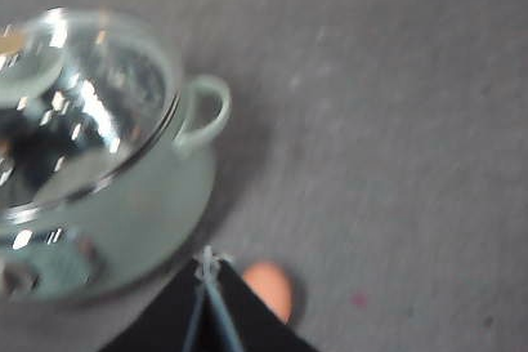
Prompt: left or right for the brown egg
A) right
B) left
Response: A

Prompt: Is the brown egg beyond where the jaws end up after a 0.5 meters advance along their pointing direction?
A) No
B) Yes
Response: A

Prompt: State the up/down offset of the brown egg from the gripper's pointing line in the gripper's own frame.
A) up 0.17 meters
B) down 0.17 meters
Response: B

